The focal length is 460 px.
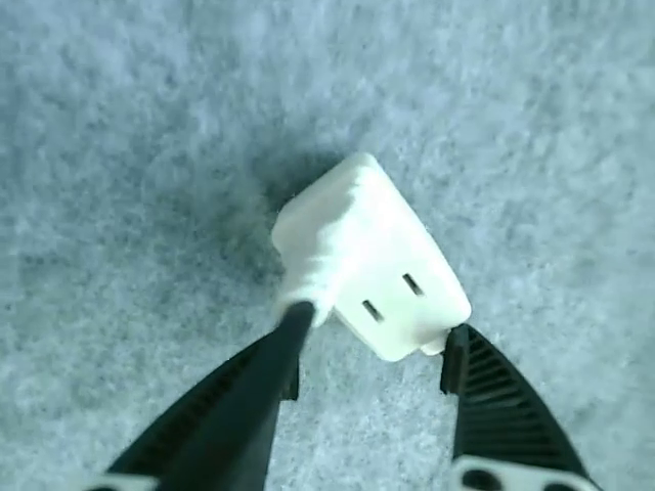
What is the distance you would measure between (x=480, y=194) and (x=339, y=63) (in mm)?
54

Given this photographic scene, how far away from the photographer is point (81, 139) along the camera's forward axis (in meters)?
0.11

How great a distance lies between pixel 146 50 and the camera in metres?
0.11

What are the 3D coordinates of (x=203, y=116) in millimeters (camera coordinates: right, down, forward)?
(-34, -32, 114)

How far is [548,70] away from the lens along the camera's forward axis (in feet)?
0.41

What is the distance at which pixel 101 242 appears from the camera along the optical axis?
11.8 cm

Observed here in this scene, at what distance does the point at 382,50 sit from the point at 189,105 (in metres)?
0.05

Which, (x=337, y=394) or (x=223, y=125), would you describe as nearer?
(x=223, y=125)

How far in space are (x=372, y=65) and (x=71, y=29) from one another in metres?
0.07

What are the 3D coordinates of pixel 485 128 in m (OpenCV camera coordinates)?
(0.040, -0.032, 0.127)

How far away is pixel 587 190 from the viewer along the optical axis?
0.14 m

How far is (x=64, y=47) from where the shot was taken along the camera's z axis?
0.10 m

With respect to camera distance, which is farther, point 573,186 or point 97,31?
point 573,186

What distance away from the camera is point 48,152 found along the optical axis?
10.9 centimetres

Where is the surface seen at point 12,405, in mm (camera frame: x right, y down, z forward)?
(-88, 43, 124)

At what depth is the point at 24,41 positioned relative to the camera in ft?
0.33

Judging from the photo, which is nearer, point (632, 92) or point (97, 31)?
point (97, 31)

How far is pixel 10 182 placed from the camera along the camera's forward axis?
4.28 inches

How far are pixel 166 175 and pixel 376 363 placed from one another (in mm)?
81

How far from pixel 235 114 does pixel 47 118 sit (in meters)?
0.04
